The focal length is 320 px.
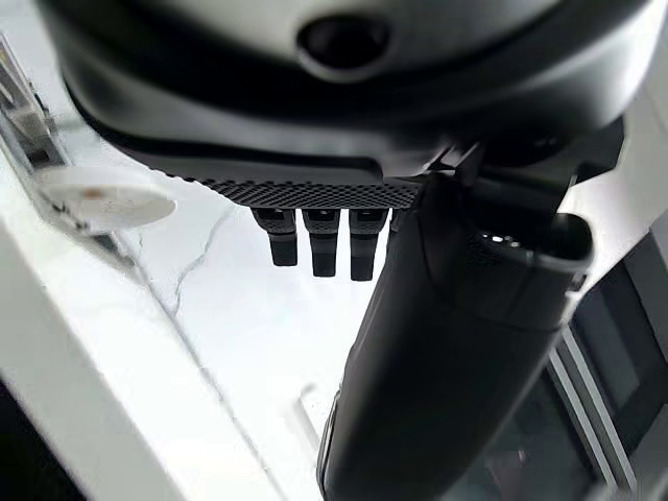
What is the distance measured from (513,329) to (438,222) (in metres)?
0.03

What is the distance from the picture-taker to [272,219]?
0.13 m

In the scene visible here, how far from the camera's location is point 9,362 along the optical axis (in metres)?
0.17

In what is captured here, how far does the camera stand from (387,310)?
0.07 meters

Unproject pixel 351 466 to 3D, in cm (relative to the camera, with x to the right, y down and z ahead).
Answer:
(0.1, 5.5, 8.6)

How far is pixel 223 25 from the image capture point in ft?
0.13

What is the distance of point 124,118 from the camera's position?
0.165 feet

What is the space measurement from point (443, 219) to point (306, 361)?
2.487 ft

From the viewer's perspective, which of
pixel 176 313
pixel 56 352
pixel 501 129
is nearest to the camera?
pixel 501 129

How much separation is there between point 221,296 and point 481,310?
71.9 centimetres

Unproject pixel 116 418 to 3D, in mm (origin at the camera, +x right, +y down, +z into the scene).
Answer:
(-138, 91, 186)

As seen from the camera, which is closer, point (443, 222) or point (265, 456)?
point (443, 222)

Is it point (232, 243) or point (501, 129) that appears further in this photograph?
point (232, 243)

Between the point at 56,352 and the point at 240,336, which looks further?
the point at 240,336

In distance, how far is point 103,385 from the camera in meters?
0.19

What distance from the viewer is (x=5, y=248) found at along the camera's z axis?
0.570ft

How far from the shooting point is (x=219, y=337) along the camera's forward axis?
2.266ft

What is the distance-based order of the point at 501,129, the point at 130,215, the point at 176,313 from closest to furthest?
the point at 501,129
the point at 130,215
the point at 176,313

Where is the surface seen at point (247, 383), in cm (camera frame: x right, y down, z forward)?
(-22.5, 26.5, 70.2)

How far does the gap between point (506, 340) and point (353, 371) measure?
0.04 meters

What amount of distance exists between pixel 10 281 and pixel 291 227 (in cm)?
16.8

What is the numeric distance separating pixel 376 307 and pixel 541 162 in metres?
0.05

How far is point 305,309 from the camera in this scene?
2.571 feet
